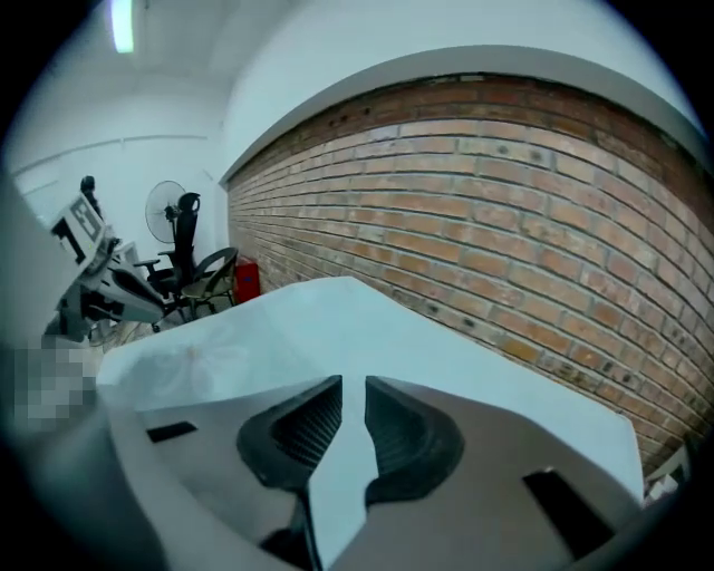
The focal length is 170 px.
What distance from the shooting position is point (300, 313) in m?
0.34

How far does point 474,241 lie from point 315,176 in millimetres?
695

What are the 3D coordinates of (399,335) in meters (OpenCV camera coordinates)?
(0.084, 0.083, 0.316)

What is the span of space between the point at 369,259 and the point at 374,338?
34.9 cm

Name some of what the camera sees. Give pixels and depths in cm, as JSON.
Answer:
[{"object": "tablecloth", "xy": [336, 325], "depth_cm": 32.6}]

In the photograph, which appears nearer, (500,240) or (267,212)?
(500,240)

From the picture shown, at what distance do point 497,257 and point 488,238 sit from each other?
5.1 centimetres

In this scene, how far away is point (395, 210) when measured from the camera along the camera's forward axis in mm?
480

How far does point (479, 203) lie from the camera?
0.33 metres

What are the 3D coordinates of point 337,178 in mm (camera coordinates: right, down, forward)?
(-75, -450, 592)

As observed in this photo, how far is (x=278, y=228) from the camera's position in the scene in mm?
975

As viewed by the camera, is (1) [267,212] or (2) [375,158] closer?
(2) [375,158]

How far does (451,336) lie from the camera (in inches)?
12.87

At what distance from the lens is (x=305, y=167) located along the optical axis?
2.290 ft

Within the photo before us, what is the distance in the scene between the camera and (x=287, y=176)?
80.5 cm

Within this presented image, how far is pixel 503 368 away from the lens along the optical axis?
0.24 m

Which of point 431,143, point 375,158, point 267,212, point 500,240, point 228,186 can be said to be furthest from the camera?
point 228,186

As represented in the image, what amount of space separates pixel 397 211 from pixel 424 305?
0.30m
